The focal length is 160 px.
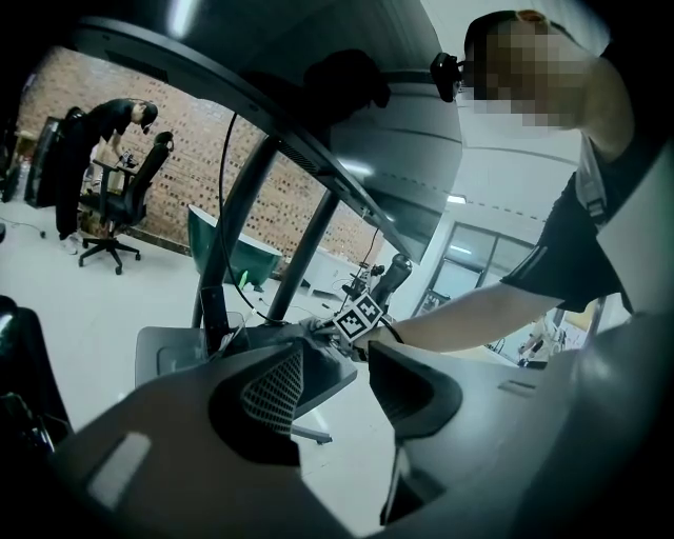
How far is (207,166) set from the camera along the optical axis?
4.780ft

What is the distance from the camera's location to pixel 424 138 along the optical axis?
335mm

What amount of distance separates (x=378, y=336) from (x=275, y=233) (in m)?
2.37

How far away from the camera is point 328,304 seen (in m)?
2.59

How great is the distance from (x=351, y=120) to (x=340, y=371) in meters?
0.53

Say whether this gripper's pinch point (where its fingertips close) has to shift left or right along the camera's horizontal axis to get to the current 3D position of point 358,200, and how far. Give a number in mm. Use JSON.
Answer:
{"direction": "right", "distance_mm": 32}

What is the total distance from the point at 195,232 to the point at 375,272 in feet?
6.71

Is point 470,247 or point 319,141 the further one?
point 470,247

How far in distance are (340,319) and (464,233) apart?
155.88 inches

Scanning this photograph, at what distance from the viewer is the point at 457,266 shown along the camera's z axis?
2.94 meters

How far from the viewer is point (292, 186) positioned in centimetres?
222.1

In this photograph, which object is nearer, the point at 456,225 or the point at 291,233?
the point at 291,233

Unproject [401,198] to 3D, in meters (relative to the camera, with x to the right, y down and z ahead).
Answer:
(0.165, -0.173, 0.374)

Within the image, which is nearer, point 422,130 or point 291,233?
point 422,130

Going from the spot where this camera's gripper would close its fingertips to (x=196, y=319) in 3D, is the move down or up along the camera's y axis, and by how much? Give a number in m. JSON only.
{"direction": "down", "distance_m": 0.065}

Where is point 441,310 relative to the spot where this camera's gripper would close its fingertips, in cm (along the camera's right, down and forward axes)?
(19.7, 3.4, 16.4)

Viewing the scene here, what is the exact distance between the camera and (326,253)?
2.51 meters

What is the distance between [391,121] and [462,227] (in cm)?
394.3

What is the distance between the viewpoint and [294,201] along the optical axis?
233.2 centimetres

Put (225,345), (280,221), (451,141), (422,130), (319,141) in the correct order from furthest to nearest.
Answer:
(280,221), (451,141), (422,130), (225,345), (319,141)

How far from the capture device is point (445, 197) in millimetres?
676

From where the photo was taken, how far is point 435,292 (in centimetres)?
312.1

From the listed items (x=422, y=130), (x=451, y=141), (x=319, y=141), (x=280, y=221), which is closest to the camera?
(x=319, y=141)

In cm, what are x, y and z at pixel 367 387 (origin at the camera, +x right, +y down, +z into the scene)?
(27.6, 113.8, 125.5)

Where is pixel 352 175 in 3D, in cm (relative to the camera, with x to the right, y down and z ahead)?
(2.4, -14.6, 23.6)

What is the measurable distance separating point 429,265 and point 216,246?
3.72 meters

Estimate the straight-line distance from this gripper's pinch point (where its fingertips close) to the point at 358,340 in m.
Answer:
0.26
